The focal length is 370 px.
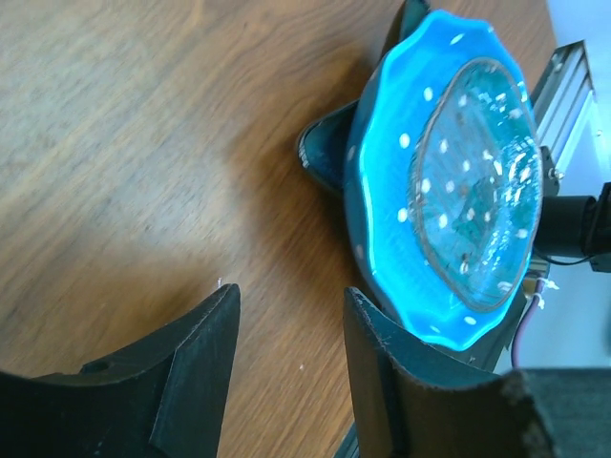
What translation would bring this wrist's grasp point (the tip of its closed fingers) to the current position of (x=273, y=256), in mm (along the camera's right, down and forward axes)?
(-14, -11, 66)

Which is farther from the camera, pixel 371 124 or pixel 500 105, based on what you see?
pixel 500 105

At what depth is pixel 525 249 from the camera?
27.7 cm

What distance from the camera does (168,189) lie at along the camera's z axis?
0.176m

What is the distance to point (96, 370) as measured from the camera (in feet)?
0.221

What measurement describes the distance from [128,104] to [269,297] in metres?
0.121

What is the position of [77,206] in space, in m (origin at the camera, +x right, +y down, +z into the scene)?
(-0.097, -0.011, 0.153)

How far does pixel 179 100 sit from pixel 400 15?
0.141 metres

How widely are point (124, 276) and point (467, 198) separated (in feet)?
0.682

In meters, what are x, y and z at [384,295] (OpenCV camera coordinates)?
(0.035, 0.031, 0.182)

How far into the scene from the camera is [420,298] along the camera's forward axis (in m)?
0.213

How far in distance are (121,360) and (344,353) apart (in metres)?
0.198

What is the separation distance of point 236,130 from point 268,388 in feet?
0.484

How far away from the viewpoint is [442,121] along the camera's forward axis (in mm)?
219

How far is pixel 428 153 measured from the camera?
21.2 centimetres

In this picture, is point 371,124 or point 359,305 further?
point 371,124

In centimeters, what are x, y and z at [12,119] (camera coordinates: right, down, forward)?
(-11.2, -4.2, 13.8)

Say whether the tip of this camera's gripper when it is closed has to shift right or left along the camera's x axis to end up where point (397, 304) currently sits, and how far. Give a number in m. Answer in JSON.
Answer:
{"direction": "right", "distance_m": 0.051}

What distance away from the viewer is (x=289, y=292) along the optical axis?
22.3cm

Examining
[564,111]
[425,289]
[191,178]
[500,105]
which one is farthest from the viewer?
[564,111]

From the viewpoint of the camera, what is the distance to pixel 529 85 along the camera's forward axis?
0.427 meters

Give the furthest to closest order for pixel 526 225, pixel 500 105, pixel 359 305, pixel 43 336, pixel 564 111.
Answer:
pixel 564 111 > pixel 526 225 > pixel 500 105 > pixel 43 336 > pixel 359 305

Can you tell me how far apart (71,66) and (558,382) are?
185 mm

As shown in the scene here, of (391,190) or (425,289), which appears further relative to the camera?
(425,289)

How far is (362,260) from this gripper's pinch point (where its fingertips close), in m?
0.047

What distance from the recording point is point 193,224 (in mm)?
184

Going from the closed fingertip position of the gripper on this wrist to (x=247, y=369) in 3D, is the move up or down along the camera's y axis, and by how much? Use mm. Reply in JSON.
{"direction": "down", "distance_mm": 53}
